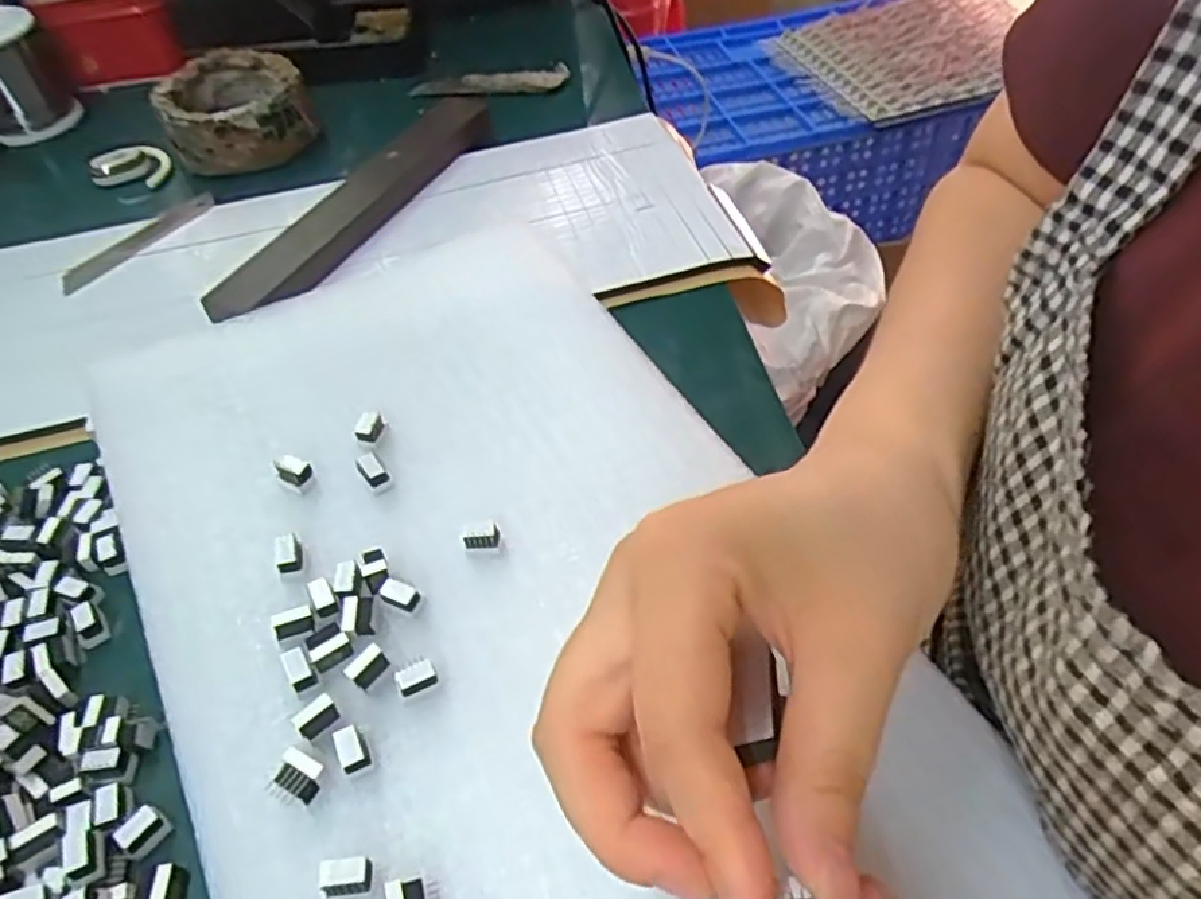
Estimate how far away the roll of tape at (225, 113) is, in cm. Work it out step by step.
Opposite edges: (154, 112), (317, 113)
Real size ≈ 10.0 cm
Size in pixels = √((317 - 154)² + (113 - 112)²) = 163 px
Focal length ≈ 810 px
Distance from the camera = focal length × real size / size in pixels = 810 × 10.0 / 163 = 49.7 cm
